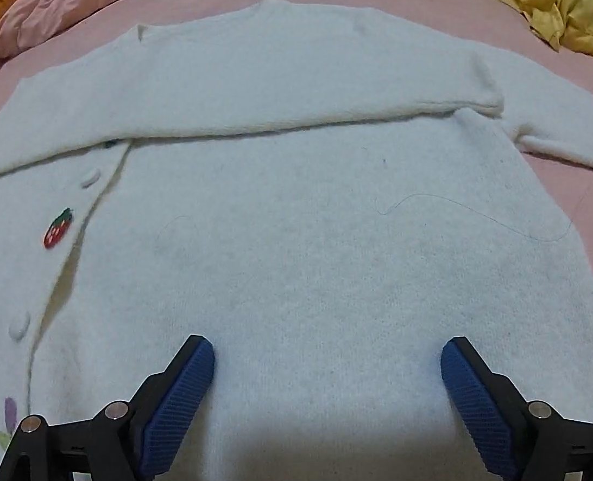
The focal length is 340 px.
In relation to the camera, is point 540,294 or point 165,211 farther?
point 165,211

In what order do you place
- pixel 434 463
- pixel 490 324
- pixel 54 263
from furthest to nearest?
pixel 54 263
pixel 490 324
pixel 434 463

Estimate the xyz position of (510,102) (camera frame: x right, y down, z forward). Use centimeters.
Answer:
(14.4, -9.7, 18.1)

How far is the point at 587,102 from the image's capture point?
197 mm

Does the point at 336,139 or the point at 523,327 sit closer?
the point at 523,327

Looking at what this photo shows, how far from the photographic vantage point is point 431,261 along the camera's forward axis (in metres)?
0.12

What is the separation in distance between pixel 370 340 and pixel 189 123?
15.2cm

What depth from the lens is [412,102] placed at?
0.17 meters

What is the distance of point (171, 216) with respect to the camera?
0.14m

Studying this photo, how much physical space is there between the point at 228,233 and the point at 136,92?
16.5 centimetres

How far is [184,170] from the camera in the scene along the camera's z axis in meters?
0.16

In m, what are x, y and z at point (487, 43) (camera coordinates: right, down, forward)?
(0.202, -0.220, 0.274)

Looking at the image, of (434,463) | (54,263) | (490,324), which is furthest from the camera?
(54,263)

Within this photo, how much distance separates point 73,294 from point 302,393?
0.10m

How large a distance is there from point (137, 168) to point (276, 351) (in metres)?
0.12

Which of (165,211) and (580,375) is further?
(165,211)

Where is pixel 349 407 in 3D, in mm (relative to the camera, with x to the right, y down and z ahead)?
(16, 52, 94)

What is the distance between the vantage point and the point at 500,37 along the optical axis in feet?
0.95

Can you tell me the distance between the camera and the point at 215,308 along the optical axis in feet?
0.38

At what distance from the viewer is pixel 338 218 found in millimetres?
133

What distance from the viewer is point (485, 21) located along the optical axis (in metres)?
0.32

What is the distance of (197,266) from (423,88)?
6.56 inches

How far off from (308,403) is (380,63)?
21.7cm
